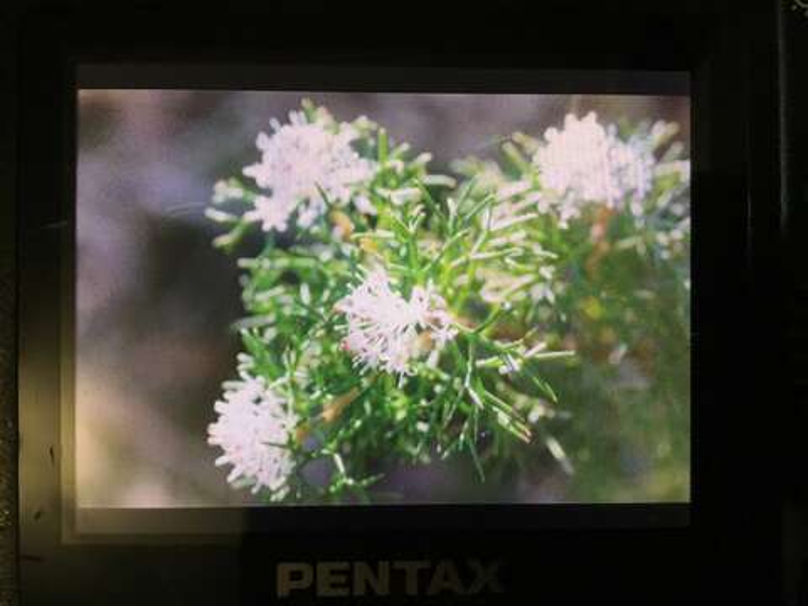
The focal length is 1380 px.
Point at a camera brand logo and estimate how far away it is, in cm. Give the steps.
Location: (388, 578)
Edges: (276, 579), (499, 578)
Size in pixels = sqrt((499 - 276)**2 + (579 - 578)**2) = 223 px
Physical size ~ 2.1 cm
Depth = focal length * physical size / size in pixels = 1380 * 2.1 / 223 = 13.0 cm
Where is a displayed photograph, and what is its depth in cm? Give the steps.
Location: (379, 297)
Edges: (76, 302), (687, 297)
Size in pixels = sqrt((687 - 76)**2 + (302 - 297)**2) = 611 px
Physical size ~ 5.8 cm
Depth = focal length * physical size / size in pixels = 1380 * 5.8 / 611 = 13.1 cm
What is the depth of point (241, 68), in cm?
13.1
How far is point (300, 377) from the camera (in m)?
0.131
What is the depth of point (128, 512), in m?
0.130
